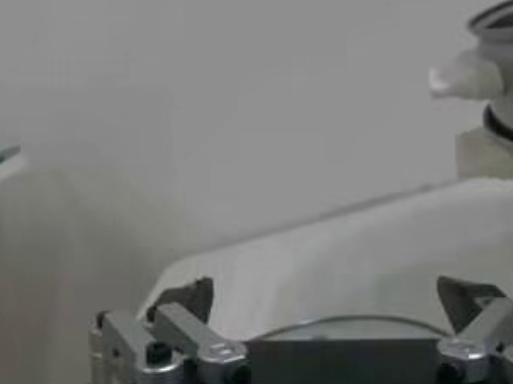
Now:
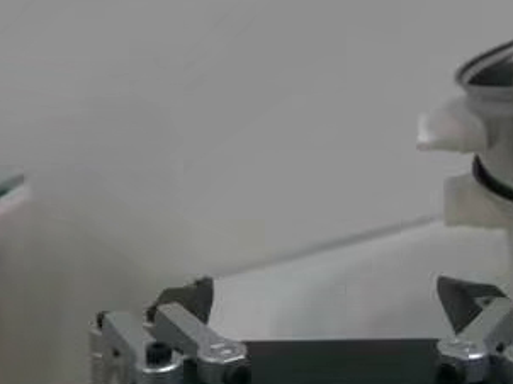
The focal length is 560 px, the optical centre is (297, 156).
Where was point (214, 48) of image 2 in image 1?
[213, 14]
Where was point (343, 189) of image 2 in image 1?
[345, 158]
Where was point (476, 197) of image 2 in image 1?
[490, 147]
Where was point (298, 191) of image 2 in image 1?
[298, 160]
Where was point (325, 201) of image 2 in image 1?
[326, 170]
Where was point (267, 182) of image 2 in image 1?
[267, 152]
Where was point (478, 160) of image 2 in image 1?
[490, 112]
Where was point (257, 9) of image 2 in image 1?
out of view
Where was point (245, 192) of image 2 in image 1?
[245, 162]
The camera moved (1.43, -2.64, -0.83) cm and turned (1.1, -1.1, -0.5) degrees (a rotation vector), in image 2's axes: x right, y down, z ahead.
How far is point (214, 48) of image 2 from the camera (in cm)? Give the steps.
In image 1: (213, 14)
Lens distortion: small
Corrected for the turn = (213, 14) rotated by (-1.1, 1.1, 0.5) degrees = (226, 25)
Disparity in y = 25 − 48 = -23 px
Pixels from centre = 25 − 156 = -131 px
Depth = (focal length × move down − pixels from centre × move ahead) / disparity = (560 × (-2.64) − (-131) × (-0.83)) / (-23) = (-1478.4 − 108.73) / (-23) = -1587.13 / (-23) = 69.0 cm
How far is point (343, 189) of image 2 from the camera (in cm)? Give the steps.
In image 1: (345, 158)
Lens distortion: small
Corrected for the turn = (345, 158) rotated by (-1.1, 1.1, 0.5) degrees = (356, 169)
Disparity in y = 169 − 189 = -20 px
Pixels from centre = 169 − 156 = 13 px
Depth = (focal length × move down − pixels from centre × move ahead) / disparity = (560 × (-2.64) − 13 × (-0.83)) / (-20) = (-1478.4 − (-10.79)) / (-20) = -1467.61 / (-20) = 73.4 cm
